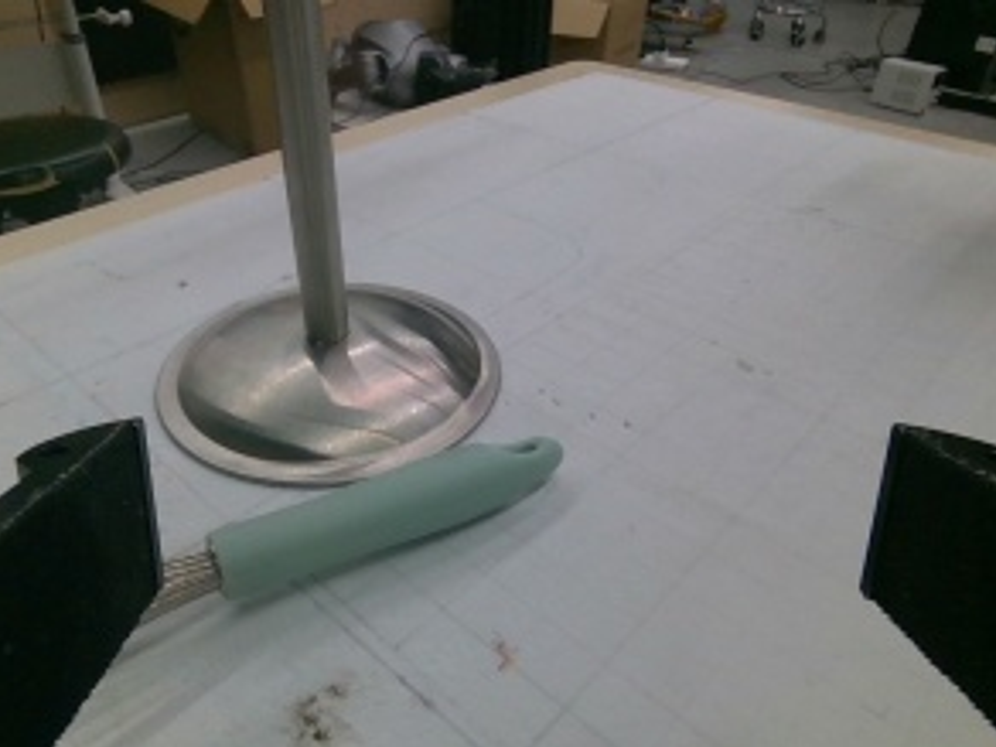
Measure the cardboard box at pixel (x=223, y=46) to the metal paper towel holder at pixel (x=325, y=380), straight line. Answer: Approx. 211.9 cm.
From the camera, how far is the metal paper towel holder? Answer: Approx. 31.2 cm.
